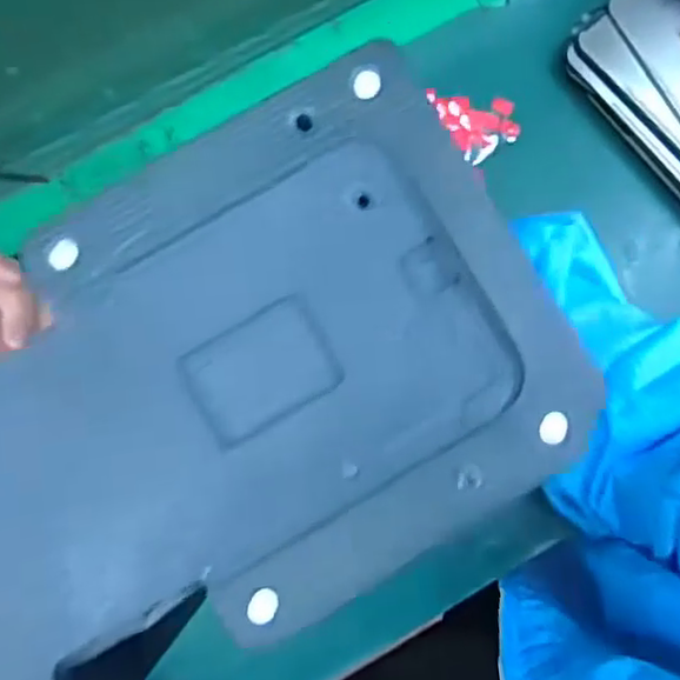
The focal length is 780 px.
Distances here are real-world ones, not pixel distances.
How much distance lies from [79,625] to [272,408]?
0.219ft

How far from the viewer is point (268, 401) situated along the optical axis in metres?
0.19

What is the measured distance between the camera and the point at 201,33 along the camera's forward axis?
50.0 centimetres

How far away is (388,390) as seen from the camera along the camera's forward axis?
7.38 inches

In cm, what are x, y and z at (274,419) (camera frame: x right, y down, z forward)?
(-1.5, 1.9, 18.8)

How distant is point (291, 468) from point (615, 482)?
0.814ft

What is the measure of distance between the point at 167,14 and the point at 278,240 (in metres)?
0.38

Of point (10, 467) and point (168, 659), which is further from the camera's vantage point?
point (168, 659)

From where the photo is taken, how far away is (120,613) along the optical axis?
186 mm

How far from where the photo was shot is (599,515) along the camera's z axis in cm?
39.5

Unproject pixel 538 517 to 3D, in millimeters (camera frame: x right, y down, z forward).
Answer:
(117, 103, 449)

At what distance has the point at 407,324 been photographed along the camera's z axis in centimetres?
18.8

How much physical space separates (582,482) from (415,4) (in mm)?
313

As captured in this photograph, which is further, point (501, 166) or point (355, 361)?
point (501, 166)

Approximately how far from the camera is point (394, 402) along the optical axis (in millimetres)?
187

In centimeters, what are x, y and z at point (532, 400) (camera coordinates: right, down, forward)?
(4.6, 1.4, 18.0)

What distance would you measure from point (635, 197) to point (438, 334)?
0.34 m

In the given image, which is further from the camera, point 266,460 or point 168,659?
point 168,659

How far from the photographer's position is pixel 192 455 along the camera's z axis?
18.7 cm

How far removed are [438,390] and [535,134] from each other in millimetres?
353

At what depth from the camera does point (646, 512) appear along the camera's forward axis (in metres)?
0.36
